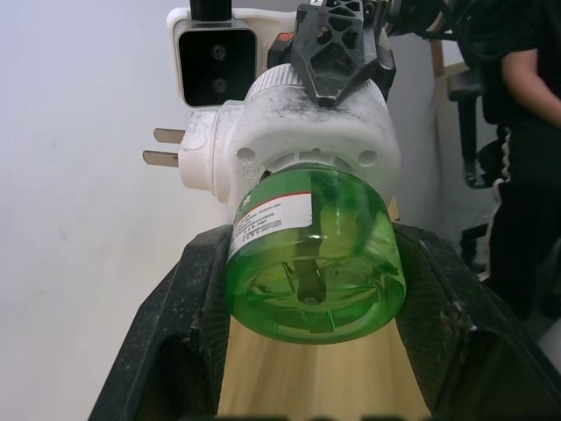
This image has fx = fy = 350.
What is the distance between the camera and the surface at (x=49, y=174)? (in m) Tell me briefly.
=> In this image, the depth of the surface at (x=49, y=174) is roughly 0.372 metres.
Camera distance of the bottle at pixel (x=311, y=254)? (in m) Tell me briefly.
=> From the lens, the bottle at pixel (x=311, y=254) is about 0.071 metres away.
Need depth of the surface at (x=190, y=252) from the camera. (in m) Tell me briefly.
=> Looking through the camera, the surface at (x=190, y=252) is about 0.078 metres away.
